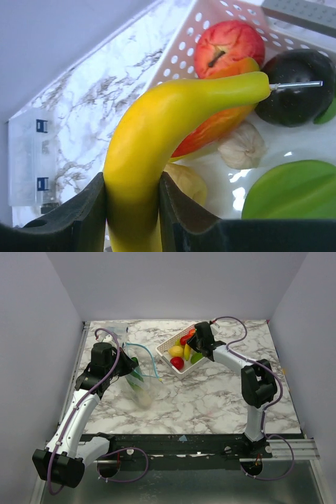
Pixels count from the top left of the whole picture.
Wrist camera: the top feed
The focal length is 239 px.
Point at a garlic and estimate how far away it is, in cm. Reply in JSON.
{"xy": [242, 145], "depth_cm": 21.9}
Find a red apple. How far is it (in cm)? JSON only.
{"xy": [224, 42], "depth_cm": 21.5}
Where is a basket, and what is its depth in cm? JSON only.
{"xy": [182, 57], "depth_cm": 24.4}
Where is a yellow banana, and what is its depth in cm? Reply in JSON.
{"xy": [155, 133], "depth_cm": 10.9}
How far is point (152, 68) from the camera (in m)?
0.354
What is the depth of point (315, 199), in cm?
17.8
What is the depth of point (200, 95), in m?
0.110
